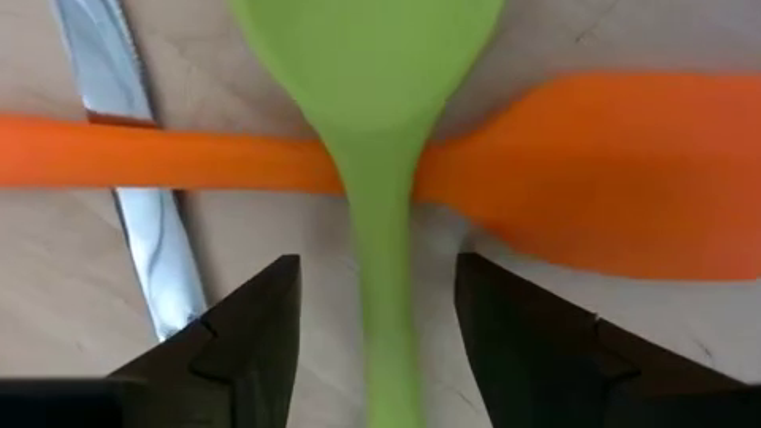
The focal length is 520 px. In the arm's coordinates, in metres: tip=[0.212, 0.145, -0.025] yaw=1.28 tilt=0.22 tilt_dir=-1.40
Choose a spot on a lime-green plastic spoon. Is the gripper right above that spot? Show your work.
Lime-green plastic spoon: at (370, 27)
Spot straight below the gripper: (377, 275)
Error right in the image ≈ -0.002 m
Error up in the image ≈ 0.053 m
Image right, in the arm's axes = (cos(yaw), sin(yaw)) = (cos(1.28), sin(1.28)) = (0.287, 0.958)
Image up, in the arm's axes = (-sin(yaw), cos(yaw)) = (-0.958, 0.287)
Move = error right × image right + error up × image up = -0.002 × (0.287, 0.958) + 0.053 × (-0.958, 0.287) = (-0.051, 0.013) m
Goal = tip + move = (0.212, 0.145) + (-0.051, 0.013) = (0.161, 0.158) m
Distance to move = √((-0.051)² + 0.013²) = 0.053 m
Lined up (within 0.02 m)? 0.053 ≥ 0.02, so no
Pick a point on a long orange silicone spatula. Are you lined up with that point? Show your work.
Long orange silicone spatula: at (579, 176)
Spot straight below the gripper: (377, 275)
Error right in the image ≈ 0.031 m
Error up in the image ≈ 0.031 m
Image right, in the arm's axes = (cos(yaw), sin(yaw)) = (cos(1.28), sin(1.28)) = (0.287, 0.958)
Image up, in the arm's axes = (-sin(yaw), cos(yaw)) = (-0.958, 0.287)
Move = error right × image right + error up × image up = 0.031 × (0.287, 0.958) + 0.031 × (-0.958, 0.287) = (-0.021, 0.039) m
Goal = tip + move = (0.212, 0.145) + (-0.021, 0.039) = (0.191, 0.184) m
Distance to move = √((-0.021)² + 0.039²) = 0.044 m
Lined up (within 0.02 m)? 0.044 ≥ 0.02, so no
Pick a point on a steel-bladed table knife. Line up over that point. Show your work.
Steel-bladed table knife: at (103, 46)
Spot straight below the gripper: (377, 275)
Error right in the image ≈ -0.047 m
Error up in the image ≈ 0.049 m
Image right, in the arm's axes = (cos(yaw), sin(yaw)) = (cos(1.28), sin(1.28)) = (0.287, 0.958)
Image up, in the arm's axes = (-sin(yaw), cos(yaw)) = (-0.958, 0.287)
Move = error right × image right + error up × image up = -0.047 × (0.287, 0.958) + 0.049 × (-0.958, 0.287) = (-0.060, -0.031) m
Goal = tip + move = (0.212, 0.145) + (-0.060, -0.031) = (0.152, 0.114) m
Distance to move = √((-0.060)² + (-0.031)²) = 0.068 m
Lined up before moving (within 0.02 m)? 0.068 ≥ 0.02, so no
